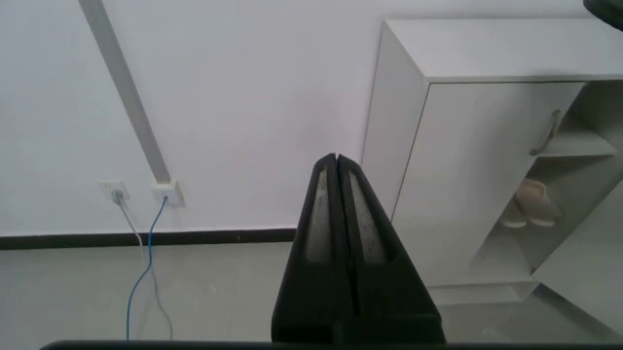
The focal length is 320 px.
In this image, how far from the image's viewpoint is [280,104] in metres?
0.837

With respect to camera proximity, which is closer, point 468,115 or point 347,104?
point 468,115

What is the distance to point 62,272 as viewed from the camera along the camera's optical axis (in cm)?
113.7

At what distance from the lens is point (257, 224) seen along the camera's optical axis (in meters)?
1.168

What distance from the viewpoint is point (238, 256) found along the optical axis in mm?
1191

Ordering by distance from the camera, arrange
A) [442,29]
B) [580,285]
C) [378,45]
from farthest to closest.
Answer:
[580,285], [378,45], [442,29]

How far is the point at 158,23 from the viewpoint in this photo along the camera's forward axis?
68.9cm

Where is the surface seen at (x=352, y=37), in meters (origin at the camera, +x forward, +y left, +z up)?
(0.729, -0.099, 0.322)

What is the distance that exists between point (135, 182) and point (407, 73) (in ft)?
2.825

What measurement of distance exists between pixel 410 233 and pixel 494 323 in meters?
0.590

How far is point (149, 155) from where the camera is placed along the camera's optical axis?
35.62 inches

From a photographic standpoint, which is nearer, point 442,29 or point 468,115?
point 468,115

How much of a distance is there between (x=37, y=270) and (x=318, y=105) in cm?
116.5

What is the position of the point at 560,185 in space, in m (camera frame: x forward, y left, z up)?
(0.885, -0.701, -0.019)

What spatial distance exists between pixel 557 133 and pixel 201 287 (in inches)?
45.19

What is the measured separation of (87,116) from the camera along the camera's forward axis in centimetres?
83.4

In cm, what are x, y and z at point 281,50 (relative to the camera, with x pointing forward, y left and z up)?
(74.2, 6.4, 29.8)

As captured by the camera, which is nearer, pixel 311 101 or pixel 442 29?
pixel 442 29

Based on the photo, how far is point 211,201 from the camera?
1.075 m

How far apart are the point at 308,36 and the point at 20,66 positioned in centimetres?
66.8

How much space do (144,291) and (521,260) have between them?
126.6cm

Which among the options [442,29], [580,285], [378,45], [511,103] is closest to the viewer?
[511,103]

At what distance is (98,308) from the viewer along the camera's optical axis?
3.467 feet
